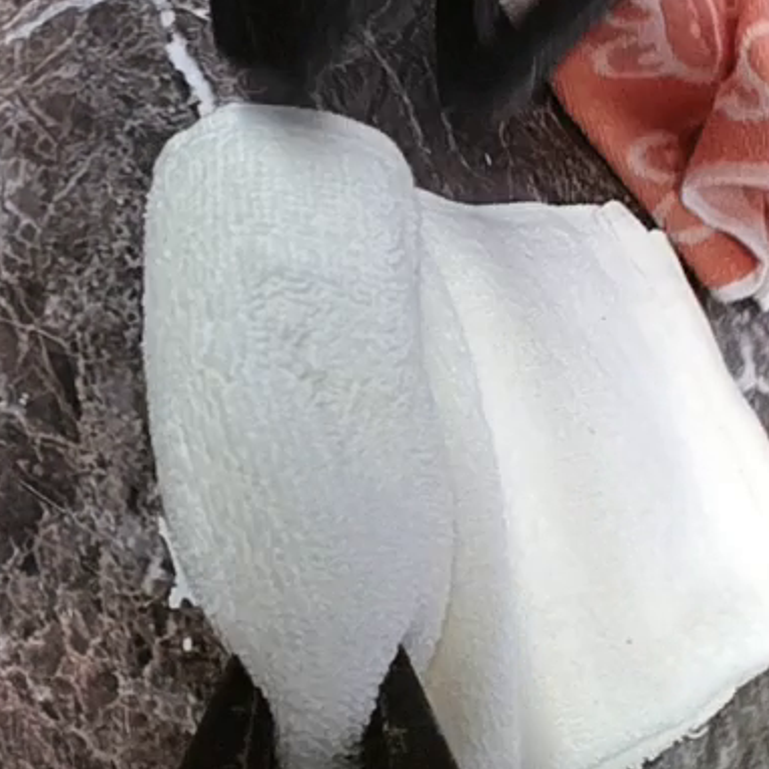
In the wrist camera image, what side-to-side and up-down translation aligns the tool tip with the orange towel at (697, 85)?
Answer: 12.1 centimetres to the right / 7.5 centimetres up
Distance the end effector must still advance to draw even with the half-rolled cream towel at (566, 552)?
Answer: around 2.8 centimetres
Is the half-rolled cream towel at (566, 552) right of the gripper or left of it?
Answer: right
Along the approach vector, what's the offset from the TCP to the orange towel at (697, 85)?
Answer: around 14.0 centimetres
